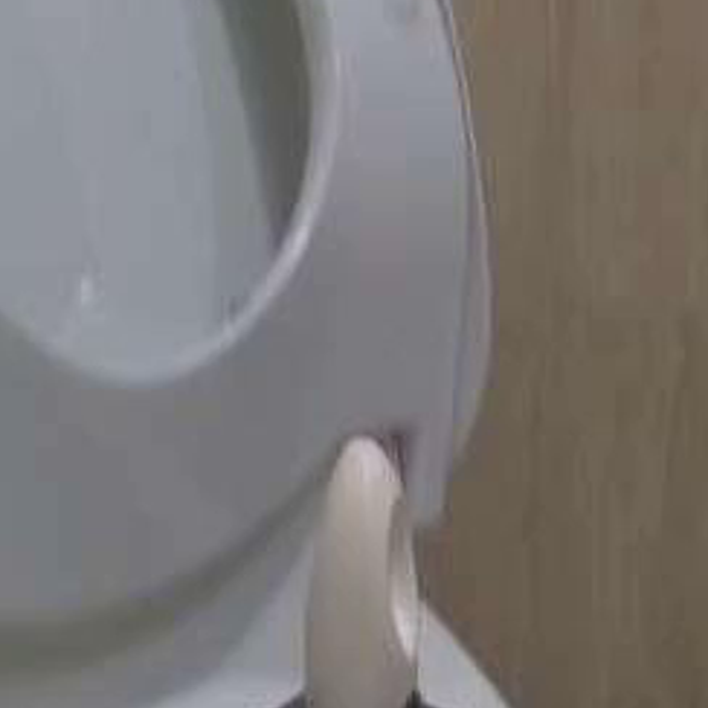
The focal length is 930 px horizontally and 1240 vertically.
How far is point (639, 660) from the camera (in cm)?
71.3
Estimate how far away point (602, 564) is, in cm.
73.0
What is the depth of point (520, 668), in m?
0.790
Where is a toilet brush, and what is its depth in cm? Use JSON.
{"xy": [358, 593], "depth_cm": 19.2}
